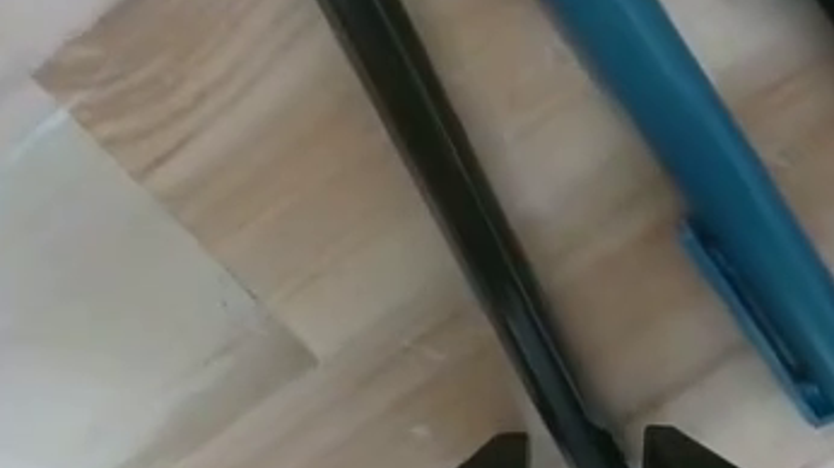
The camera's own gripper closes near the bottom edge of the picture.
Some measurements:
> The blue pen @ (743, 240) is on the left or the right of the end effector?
right
